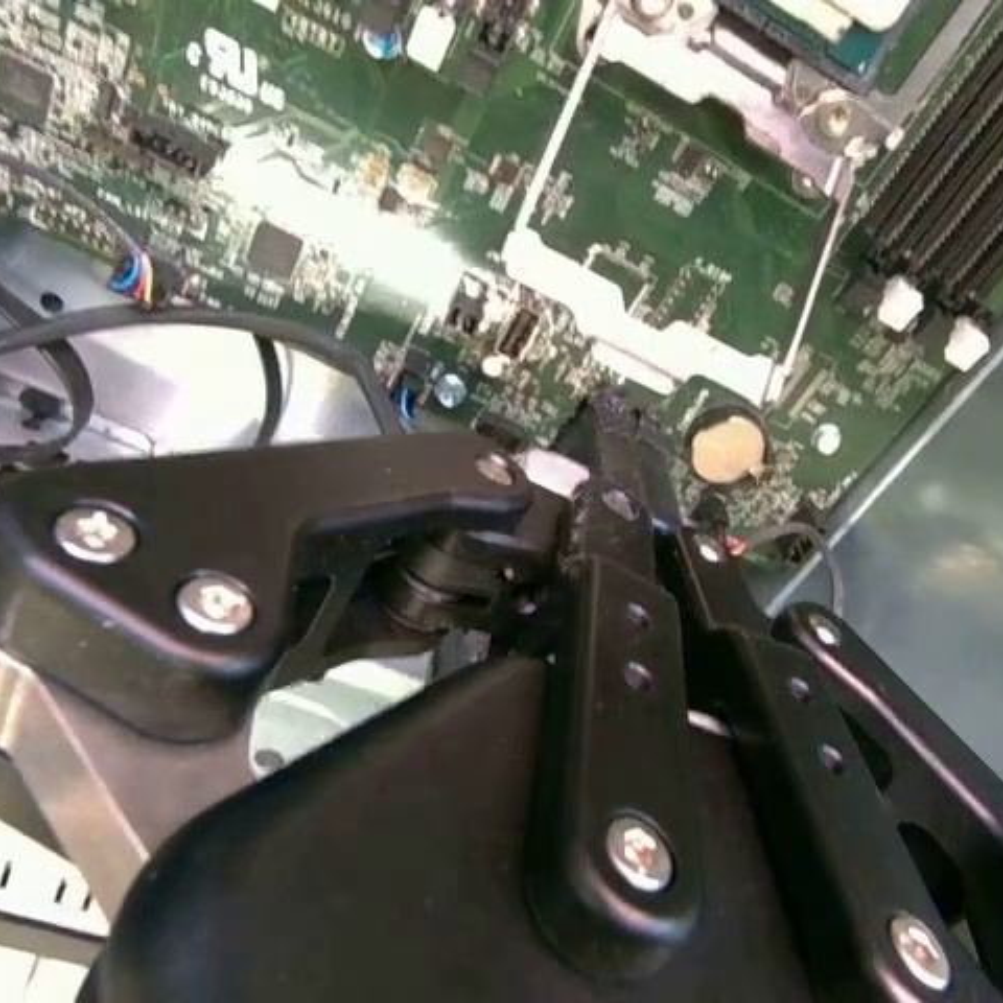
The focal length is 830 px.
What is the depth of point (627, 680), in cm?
8.2
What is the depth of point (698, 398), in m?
0.215
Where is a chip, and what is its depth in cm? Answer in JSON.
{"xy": [272, 255], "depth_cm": 19.4}
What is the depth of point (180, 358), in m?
0.221
